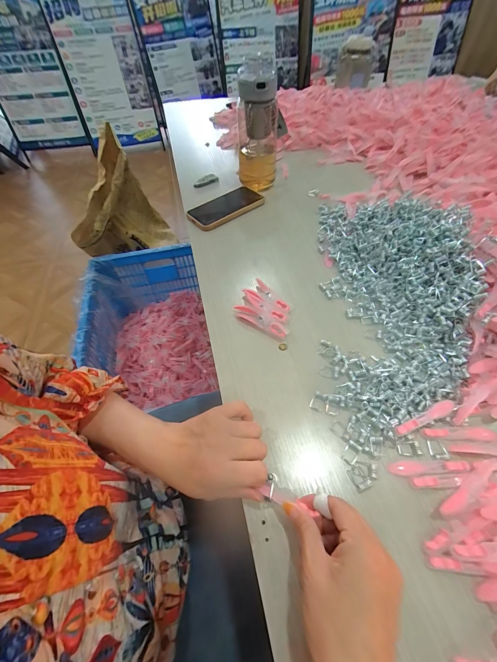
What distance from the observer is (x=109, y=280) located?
3.297 ft

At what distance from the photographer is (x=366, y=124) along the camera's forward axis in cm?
69.1

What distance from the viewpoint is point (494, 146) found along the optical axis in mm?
574

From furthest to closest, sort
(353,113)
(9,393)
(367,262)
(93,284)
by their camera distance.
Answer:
(93,284) > (353,113) > (367,262) > (9,393)

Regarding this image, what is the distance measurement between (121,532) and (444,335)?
0.434 metres

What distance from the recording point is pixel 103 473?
25.0 centimetres

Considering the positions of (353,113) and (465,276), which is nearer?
(465,276)

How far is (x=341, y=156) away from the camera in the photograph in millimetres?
684

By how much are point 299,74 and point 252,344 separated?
2623 millimetres

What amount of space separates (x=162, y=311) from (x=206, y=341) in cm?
25.9

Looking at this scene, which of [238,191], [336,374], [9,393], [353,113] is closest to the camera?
[9,393]

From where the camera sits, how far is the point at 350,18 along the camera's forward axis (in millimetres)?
1815

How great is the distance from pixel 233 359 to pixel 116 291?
85.3 cm

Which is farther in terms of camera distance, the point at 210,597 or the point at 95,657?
the point at 210,597

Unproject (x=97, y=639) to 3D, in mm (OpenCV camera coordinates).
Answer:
(-103, 210, 185)

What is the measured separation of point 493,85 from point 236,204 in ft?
3.122

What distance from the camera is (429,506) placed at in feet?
0.862

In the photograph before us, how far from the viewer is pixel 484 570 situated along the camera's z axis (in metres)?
0.228

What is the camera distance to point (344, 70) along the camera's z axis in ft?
3.098

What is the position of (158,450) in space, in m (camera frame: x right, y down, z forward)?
(-0.092, 0.122, 0.280)

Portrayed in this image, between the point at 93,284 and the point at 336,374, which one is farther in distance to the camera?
the point at 93,284

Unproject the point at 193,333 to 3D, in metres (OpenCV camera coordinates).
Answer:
(-0.211, 0.010, 1.047)

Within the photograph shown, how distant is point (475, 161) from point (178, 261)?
0.909 m
